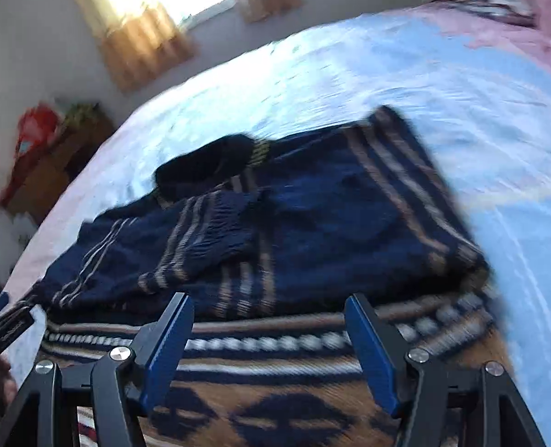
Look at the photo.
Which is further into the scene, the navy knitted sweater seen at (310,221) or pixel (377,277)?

the navy knitted sweater seen at (310,221)

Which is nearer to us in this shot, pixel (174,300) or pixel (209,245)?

pixel (174,300)

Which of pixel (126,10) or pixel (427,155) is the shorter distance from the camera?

pixel (427,155)

